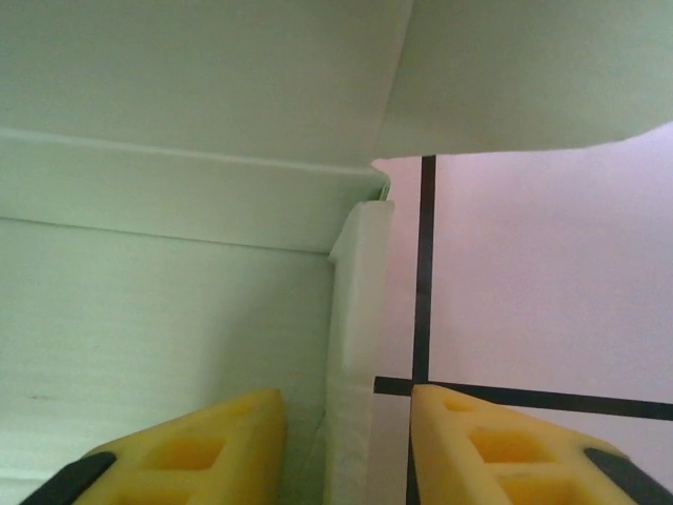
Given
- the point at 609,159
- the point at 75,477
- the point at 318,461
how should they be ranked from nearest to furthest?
the point at 75,477 < the point at 318,461 < the point at 609,159

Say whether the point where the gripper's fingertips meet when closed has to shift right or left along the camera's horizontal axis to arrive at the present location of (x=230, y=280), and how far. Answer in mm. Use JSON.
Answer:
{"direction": "left", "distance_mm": 28}

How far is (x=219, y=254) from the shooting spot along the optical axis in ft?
0.335

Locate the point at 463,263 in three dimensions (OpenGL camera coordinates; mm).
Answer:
(33, -2, -109)

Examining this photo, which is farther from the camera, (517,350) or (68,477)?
(517,350)

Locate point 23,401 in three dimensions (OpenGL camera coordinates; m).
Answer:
(-0.073, -0.034, -0.097)

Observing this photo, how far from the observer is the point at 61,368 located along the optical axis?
0.098 m

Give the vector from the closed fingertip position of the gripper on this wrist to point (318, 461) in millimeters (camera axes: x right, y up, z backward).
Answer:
(-6, -11, 1)

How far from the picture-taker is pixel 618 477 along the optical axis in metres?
0.056

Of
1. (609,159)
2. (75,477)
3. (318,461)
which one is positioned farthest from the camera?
(609,159)

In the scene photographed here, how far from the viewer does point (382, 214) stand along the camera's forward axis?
7.0 centimetres

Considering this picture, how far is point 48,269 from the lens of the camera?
101 mm

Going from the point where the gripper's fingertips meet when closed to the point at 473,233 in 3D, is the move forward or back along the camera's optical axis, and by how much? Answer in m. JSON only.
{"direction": "forward", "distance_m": 0.018}

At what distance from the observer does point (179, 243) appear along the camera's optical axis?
0.336 feet

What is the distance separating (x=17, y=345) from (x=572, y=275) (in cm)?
14.1

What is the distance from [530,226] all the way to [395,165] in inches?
1.57

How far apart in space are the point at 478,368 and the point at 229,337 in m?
0.061

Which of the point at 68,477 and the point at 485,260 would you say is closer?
the point at 68,477

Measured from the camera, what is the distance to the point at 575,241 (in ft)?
0.364

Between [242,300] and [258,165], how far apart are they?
0.135ft

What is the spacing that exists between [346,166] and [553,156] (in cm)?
7.8

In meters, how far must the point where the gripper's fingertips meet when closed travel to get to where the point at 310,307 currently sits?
0.025

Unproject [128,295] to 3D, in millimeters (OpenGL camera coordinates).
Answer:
(-50, -9, -100)

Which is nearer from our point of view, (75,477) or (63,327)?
(75,477)

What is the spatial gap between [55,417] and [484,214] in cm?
11.8

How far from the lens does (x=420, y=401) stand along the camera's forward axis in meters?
0.084

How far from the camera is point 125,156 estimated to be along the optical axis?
0.072 m
